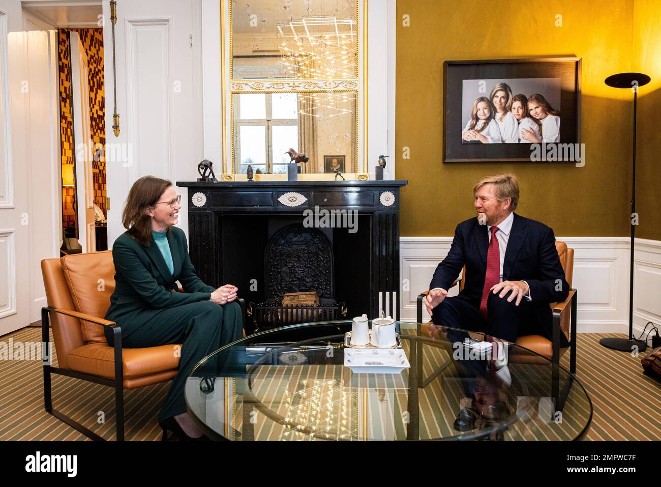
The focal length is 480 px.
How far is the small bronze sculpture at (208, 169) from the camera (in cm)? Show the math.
Edges: (207, 159), (207, 181)
True size ≈ 17.0 cm
Apparent size = 181 − 159 = 22 px
Distance from the camera = focal length × true size ÷ apparent size = 480 × 17.0 ÷ 22 = 370.9 cm
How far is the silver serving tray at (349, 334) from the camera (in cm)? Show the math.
Edges: (343, 338), (400, 339)
True size ≈ 25.2 cm
Apparent size = √((400 − 343)² + (339 − 338)²) = 57 px
Distance from the camera = focal length × true size ÷ apparent size = 480 × 25.2 ÷ 57 = 212.2 cm
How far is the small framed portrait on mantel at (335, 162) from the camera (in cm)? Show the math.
Edges: (323, 164), (345, 164)
True size ≈ 17.6 cm
Apparent size = 345 − 323 = 22 px
Distance from the camera = focal length × true size ÷ apparent size = 480 × 17.6 ÷ 22 = 384.0 cm
